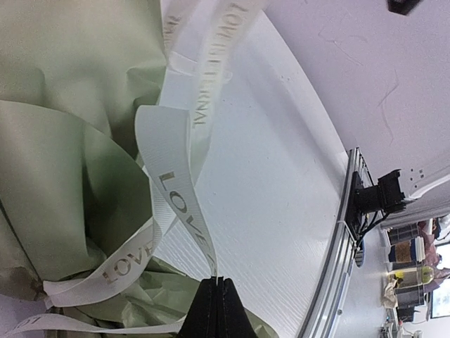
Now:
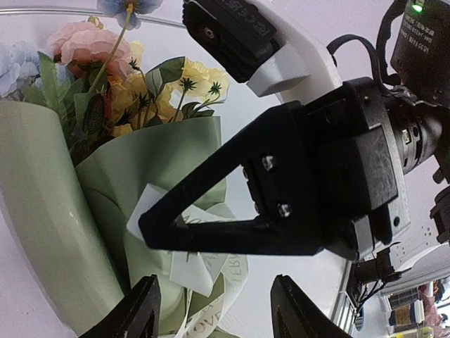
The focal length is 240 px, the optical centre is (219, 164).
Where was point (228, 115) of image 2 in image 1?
[196, 14]
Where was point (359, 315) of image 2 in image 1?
[359, 248]
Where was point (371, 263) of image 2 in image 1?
[372, 190]
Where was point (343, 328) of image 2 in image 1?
[342, 263]
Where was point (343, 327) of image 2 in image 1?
[342, 262]
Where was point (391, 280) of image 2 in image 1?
[394, 211]
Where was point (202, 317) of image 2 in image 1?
[125, 251]
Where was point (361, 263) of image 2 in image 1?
[361, 190]
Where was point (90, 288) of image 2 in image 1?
out of view
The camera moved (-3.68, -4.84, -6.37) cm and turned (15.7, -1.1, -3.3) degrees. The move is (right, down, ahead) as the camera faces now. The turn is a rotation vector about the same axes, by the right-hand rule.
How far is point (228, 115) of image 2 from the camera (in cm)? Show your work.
Same point in image 1: (196, 14)
Lens distortion: too large to triangulate
Estimated depth ≈ 44.1 cm
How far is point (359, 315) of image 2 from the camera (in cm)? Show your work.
Same point in image 1: (359, 248)
Lens distortion: too large to triangulate
Estimated depth ≈ 45.6 cm
